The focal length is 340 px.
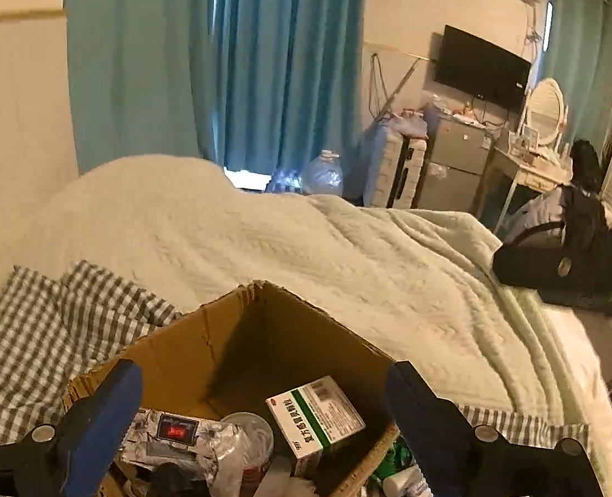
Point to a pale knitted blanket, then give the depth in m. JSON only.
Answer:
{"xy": [277, 247], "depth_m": 0.651}

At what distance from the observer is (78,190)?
0.60 meters

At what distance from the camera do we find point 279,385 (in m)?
0.40

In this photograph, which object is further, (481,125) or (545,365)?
(481,125)

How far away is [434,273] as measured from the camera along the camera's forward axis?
666 mm

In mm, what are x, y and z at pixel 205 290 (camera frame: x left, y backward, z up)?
(157, -514, -65)

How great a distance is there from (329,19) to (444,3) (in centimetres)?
91.4

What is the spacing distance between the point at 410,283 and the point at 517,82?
2.33 meters

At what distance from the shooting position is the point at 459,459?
0.06 metres

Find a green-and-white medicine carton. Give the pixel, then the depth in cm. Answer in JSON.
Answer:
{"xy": [321, 413], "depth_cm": 30.3}

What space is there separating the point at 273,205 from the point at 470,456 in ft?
2.43

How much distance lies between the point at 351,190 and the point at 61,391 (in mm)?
2155

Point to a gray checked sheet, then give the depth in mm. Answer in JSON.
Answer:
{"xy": [0, 363], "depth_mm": 289}

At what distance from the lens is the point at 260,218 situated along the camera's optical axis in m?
0.71

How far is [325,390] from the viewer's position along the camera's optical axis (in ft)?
1.07

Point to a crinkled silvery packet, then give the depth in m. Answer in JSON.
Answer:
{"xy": [177, 438], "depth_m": 0.247}

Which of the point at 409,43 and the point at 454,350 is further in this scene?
the point at 409,43

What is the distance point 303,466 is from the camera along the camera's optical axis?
0.918 ft

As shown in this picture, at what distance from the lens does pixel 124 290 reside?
442mm

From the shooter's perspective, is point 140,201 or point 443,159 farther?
point 443,159

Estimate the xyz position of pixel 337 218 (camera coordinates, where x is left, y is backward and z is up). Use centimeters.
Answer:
(-7.4, -78.8, 7.0)
